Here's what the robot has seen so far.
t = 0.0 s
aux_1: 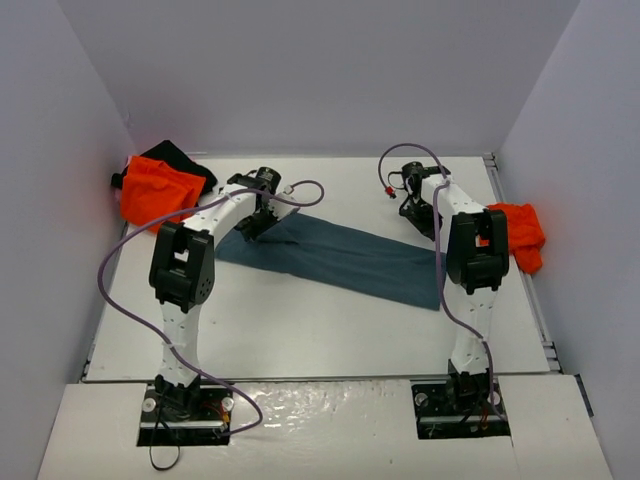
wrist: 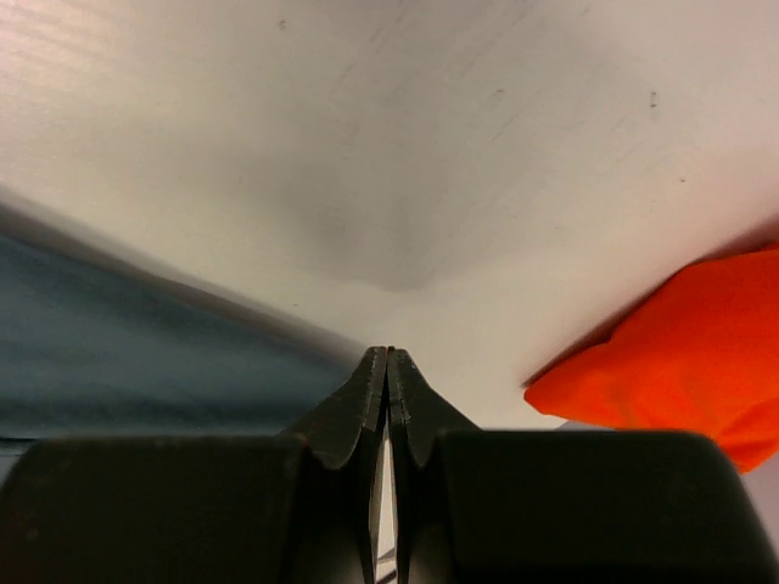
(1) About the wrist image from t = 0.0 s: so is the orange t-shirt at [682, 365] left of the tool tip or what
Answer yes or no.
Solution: no
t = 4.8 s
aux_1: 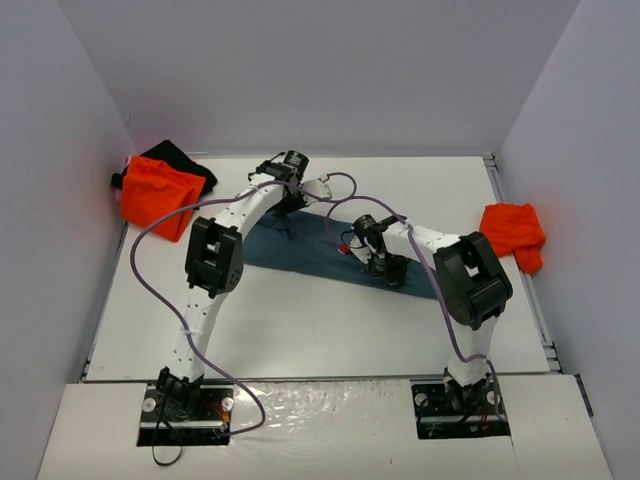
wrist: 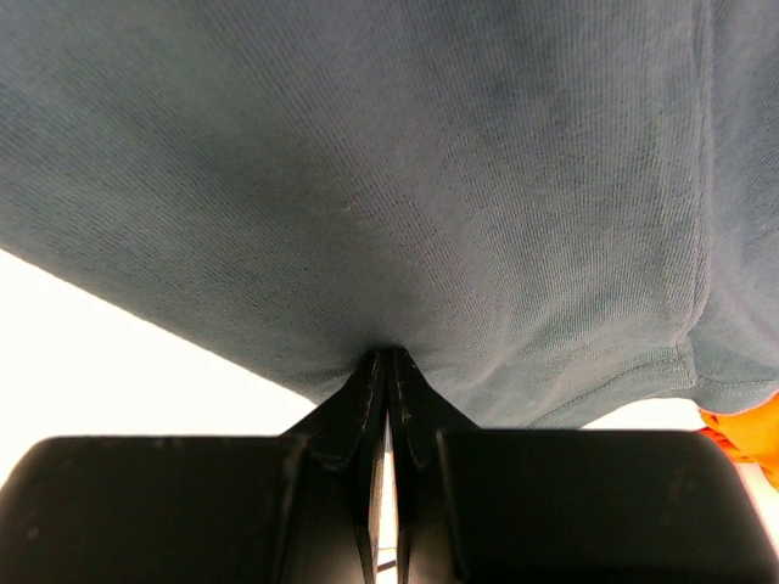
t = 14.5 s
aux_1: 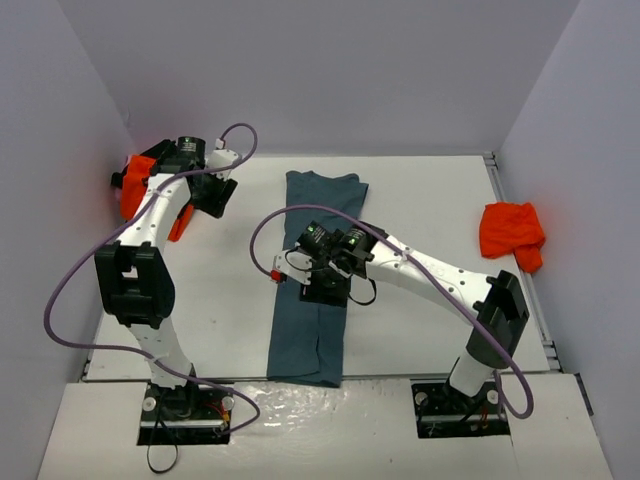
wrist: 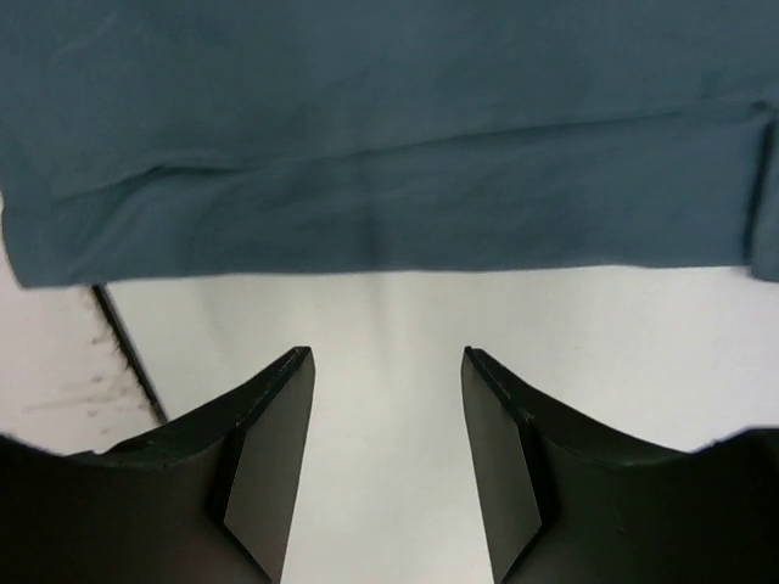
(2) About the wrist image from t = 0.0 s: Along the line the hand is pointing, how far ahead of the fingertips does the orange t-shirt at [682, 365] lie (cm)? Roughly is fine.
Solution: 4 cm
